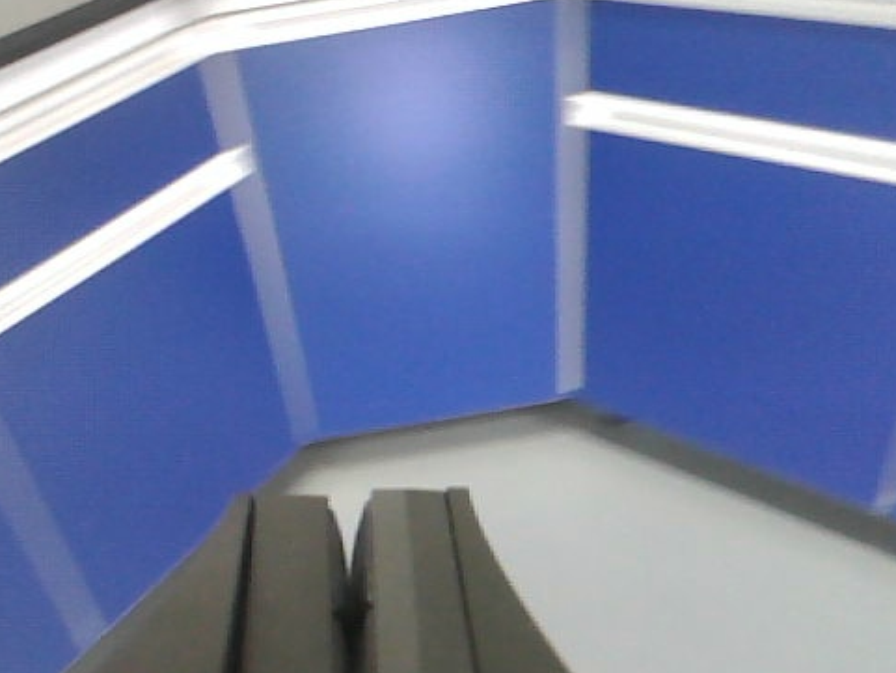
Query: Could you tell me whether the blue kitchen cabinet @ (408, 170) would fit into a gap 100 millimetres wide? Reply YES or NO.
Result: NO
